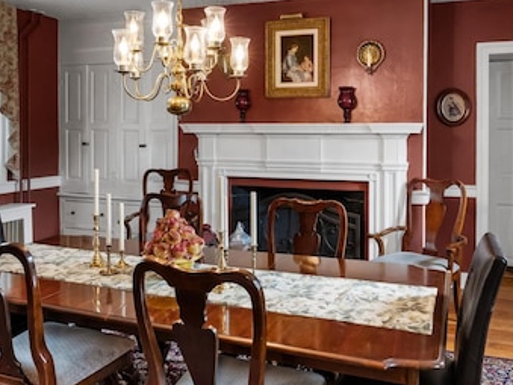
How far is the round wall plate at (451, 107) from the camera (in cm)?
454.3
